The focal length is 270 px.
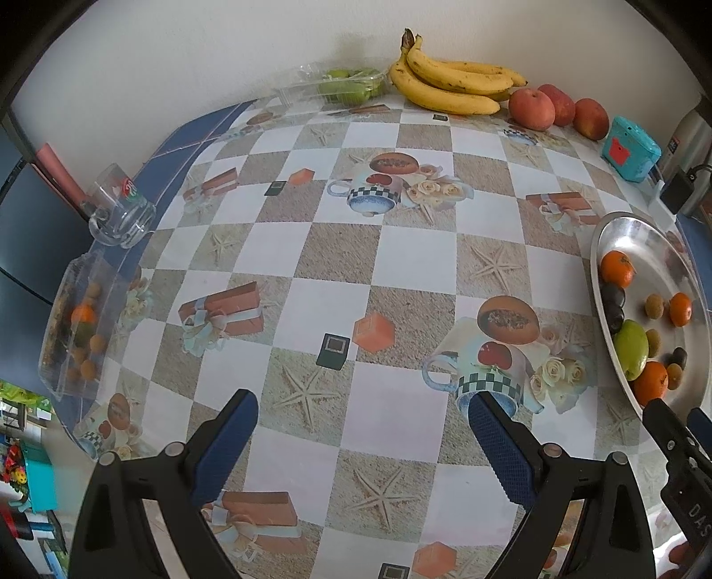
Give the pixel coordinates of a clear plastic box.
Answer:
(76,321)

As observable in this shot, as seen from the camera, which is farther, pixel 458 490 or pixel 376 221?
pixel 376 221

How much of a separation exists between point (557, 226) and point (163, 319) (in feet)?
1.356

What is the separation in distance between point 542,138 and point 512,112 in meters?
0.059

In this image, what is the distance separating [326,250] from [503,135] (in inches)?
11.29

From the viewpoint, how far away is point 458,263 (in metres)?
0.211

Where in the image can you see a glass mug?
(120, 214)

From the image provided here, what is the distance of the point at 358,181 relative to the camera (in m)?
0.260

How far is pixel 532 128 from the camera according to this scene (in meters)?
0.274

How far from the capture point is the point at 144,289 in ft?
0.832

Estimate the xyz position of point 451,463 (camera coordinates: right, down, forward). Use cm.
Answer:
(6.0, 10.0, 15.5)

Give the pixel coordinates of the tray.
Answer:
(623, 227)

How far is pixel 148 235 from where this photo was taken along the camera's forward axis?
0.960ft

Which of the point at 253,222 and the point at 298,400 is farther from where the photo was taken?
the point at 253,222

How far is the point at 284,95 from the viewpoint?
331 millimetres

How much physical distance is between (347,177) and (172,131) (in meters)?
0.647

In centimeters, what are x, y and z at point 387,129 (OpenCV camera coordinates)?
(3.5, -23.7, 29.3)

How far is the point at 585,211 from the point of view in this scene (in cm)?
21.3

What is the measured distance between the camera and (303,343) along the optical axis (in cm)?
20.1

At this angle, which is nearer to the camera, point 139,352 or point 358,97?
point 139,352
